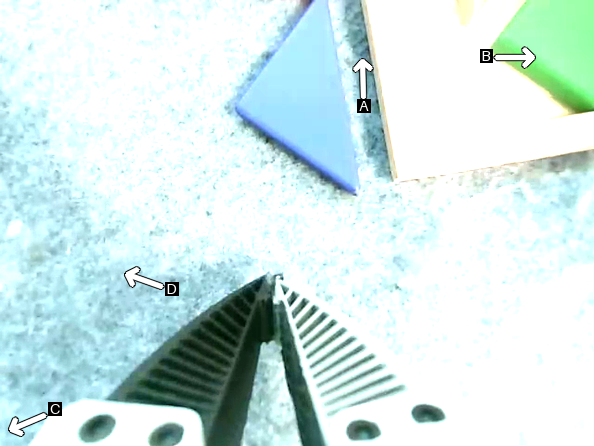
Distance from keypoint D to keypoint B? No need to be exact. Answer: 14cm.
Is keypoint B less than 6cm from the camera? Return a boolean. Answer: False
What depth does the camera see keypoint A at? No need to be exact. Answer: 14cm.
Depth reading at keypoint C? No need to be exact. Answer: 14cm.
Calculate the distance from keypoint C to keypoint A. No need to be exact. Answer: 17cm.
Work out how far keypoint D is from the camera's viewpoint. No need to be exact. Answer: 14cm.
